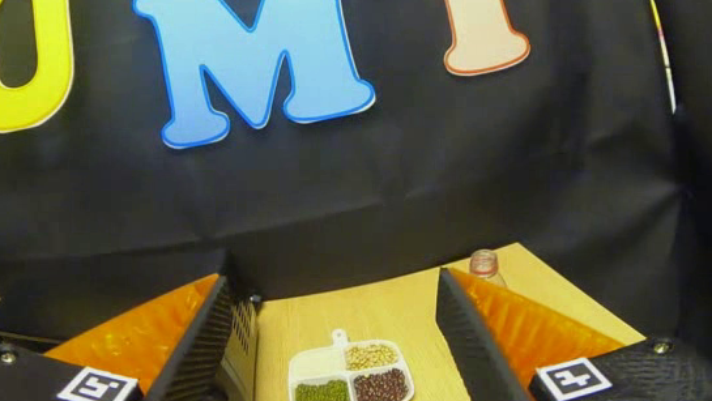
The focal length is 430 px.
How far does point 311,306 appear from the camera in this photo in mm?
719

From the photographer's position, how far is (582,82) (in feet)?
2.31

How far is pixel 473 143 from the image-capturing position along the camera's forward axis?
71.0 centimetres

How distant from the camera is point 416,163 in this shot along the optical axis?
0.70m

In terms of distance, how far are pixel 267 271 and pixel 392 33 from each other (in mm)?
507

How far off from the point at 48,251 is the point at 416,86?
73.2cm

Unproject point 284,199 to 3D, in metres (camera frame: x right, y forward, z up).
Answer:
(-0.117, 0.682, 0.000)

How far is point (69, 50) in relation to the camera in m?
0.51

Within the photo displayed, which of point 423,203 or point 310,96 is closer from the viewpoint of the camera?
point 310,96

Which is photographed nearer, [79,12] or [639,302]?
[79,12]

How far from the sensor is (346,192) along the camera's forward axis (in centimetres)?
69.9

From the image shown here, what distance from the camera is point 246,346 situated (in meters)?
0.53

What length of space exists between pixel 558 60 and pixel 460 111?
0.781 feet

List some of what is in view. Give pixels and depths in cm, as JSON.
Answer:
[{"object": "sectioned dish", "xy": [352, 380], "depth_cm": 51.3}]

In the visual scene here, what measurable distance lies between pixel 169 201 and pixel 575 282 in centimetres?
83.8

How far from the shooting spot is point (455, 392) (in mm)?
476

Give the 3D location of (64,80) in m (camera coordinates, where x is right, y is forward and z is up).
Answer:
(-0.469, 0.526, 0.192)

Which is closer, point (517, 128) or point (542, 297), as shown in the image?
point (542, 297)
